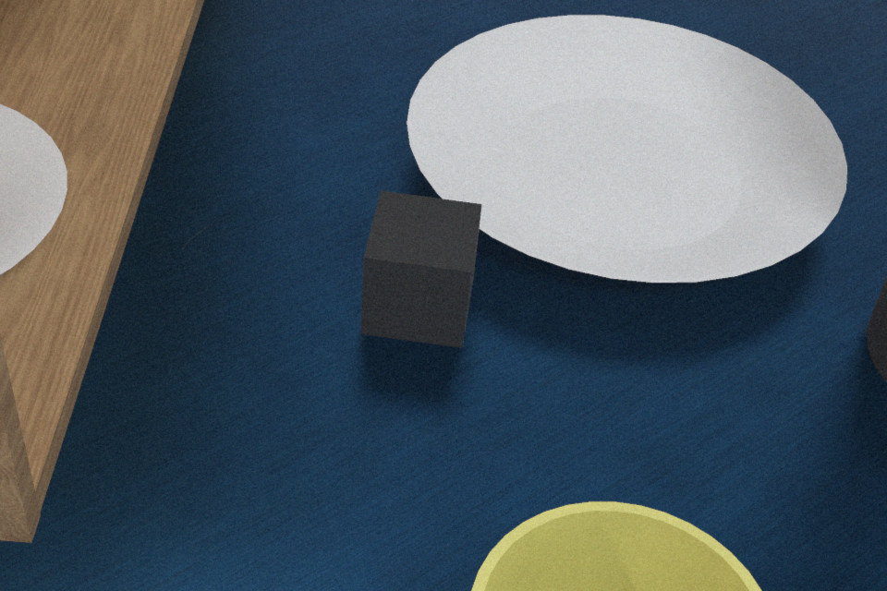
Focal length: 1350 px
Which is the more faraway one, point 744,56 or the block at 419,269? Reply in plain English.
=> Point 744,56 lies farther out.
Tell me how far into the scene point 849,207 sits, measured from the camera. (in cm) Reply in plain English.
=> 61.3 centimeters or so.
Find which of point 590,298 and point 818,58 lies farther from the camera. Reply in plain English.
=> Point 818,58 lies farther out.
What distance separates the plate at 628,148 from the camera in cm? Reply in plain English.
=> 62.7 centimeters from the camera.
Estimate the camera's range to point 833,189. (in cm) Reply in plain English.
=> Roughly 58.4 centimeters from the viewpoint.
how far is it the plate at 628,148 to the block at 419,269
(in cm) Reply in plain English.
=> I get 16.6 centimeters.
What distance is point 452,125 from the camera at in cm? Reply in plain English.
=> Roughly 61.3 centimeters.
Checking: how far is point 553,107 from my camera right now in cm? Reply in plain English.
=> 64.7 centimeters, roughly.
